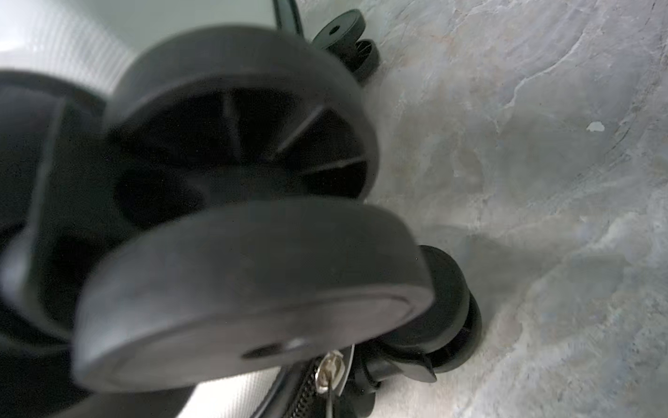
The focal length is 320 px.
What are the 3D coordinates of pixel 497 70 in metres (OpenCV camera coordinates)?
(0.127, -0.099, 0.257)

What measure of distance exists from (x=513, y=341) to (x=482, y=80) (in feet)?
0.60

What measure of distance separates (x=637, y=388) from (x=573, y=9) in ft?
0.79

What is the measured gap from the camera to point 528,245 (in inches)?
7.55

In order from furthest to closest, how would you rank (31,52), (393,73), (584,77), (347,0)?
(347,0)
(393,73)
(584,77)
(31,52)

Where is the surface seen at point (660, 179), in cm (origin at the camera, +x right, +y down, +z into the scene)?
(17.6, -1.4, 17.7)

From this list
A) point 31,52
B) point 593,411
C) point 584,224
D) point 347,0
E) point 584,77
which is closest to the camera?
point 31,52

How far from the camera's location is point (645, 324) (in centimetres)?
15.4

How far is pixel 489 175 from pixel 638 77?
0.10 m

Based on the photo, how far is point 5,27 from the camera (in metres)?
0.07

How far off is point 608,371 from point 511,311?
0.151 feet

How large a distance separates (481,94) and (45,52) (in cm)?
26.0

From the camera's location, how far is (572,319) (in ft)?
0.55

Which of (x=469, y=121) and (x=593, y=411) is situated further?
(x=469, y=121)

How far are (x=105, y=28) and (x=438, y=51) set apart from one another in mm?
280

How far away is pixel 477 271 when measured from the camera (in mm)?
198

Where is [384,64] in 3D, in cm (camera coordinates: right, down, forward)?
(5.0, -13.2, 32.5)

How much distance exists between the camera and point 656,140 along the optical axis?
18.7 cm

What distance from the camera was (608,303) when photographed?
0.16m

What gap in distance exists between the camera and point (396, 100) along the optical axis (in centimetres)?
29.5

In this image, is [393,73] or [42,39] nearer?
[42,39]

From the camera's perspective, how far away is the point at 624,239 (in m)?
0.17

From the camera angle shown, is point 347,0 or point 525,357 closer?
point 525,357
